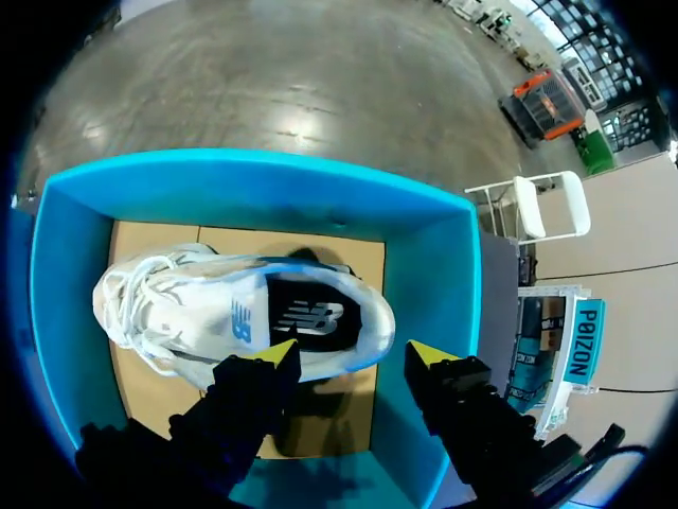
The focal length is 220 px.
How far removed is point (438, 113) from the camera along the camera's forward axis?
1469 millimetres

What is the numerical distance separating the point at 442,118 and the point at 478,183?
630mm

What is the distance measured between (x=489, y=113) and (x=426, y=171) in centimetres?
169.2

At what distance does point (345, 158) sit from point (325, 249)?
1048mm

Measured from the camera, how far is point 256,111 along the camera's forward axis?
3.251 feet

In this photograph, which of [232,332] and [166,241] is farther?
[166,241]

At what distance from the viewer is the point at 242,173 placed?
3.98 inches

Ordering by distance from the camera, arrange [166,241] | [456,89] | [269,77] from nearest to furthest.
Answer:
[166,241] → [269,77] → [456,89]

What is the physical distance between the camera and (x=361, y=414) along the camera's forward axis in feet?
0.751

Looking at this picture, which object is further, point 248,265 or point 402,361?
point 402,361

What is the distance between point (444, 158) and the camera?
54.89 inches

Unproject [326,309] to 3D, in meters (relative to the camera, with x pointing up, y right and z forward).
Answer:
(-0.041, -0.023, 0.187)

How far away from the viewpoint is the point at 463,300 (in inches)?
5.39

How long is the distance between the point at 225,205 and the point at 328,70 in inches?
67.50

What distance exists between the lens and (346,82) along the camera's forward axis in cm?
121.9

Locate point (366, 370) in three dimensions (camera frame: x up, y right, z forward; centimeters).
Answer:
(-12.8, 1.4, 23.8)

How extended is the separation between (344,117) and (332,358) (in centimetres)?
139.6

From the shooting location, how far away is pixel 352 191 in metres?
0.126

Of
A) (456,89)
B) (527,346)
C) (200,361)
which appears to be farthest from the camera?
(456,89)

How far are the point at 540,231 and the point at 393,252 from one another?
4.720 feet

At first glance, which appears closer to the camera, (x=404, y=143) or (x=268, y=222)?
(x=268, y=222)

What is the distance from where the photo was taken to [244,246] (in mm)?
209

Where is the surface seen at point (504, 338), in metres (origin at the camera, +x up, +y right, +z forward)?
(-0.149, 0.289, 0.337)
